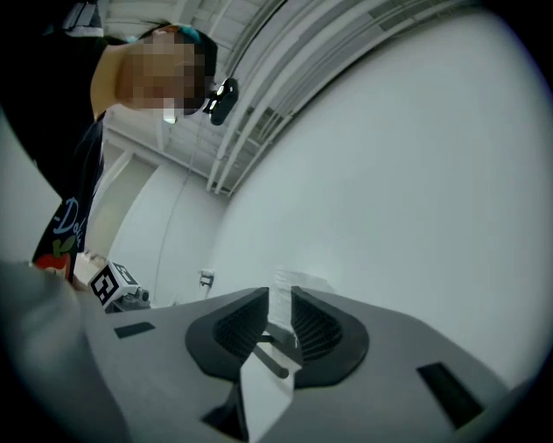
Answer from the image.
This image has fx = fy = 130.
Q: What's the distance from my viewpoint to the spot at 236,255?
A: The spot at 236,255 lies at roughly 0.78 m from the camera.
Q: closer to camera: the spot at 359,108 or the spot at 166,134?
A: When the spot at 359,108 and the spot at 166,134 are compared by distance to the camera, the closer is the spot at 359,108.
Q: What's the 3D distance the spot at 236,255 to the spot at 244,135?
A: The distance of the spot at 236,255 from the spot at 244,135 is about 1.26 m.
